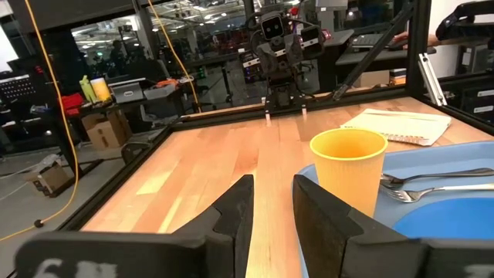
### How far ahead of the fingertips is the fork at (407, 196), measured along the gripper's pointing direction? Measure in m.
0.210

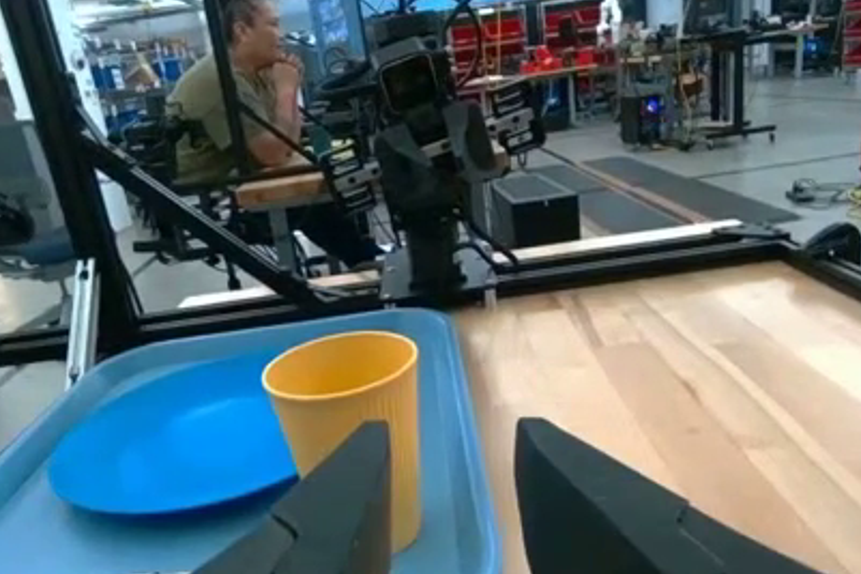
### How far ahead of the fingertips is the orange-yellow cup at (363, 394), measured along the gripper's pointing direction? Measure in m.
0.204

